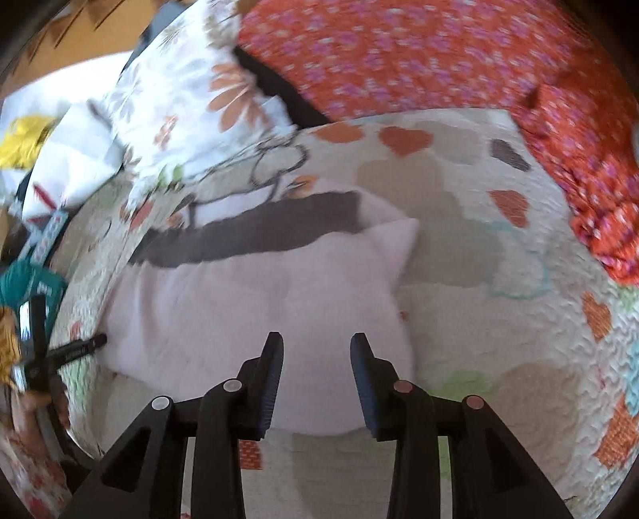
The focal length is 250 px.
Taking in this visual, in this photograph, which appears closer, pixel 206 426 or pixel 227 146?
pixel 206 426

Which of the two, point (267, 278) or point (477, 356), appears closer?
point (477, 356)

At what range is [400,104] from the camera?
0.38 meters

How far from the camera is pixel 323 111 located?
42.9 centimetres

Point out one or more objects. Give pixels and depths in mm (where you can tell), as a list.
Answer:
- dark grey band [248, 236]
- quilted bedspread [479, 319]: 179 mm
- pale pink garment [255, 303]: 219 mm
- white floral pillow [191, 116]: 346 mm
- orange floral cloth [439, 55]

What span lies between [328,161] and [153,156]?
1.287 feet

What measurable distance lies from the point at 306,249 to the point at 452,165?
0.755 ft

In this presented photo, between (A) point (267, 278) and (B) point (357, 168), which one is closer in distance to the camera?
(A) point (267, 278)

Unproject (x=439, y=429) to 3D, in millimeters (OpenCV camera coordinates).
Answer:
(40, 50, 61)

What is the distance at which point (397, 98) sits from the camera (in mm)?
372

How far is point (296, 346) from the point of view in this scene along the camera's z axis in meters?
0.19

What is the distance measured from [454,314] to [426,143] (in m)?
0.26

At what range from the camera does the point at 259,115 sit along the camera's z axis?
377 millimetres

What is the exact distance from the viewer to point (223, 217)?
1.068ft

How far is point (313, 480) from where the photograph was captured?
141 mm

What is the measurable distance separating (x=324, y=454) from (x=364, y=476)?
3.7 centimetres

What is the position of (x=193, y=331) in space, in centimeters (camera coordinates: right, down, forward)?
(-12.0, 5.5, 21.7)

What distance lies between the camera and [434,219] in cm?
24.2
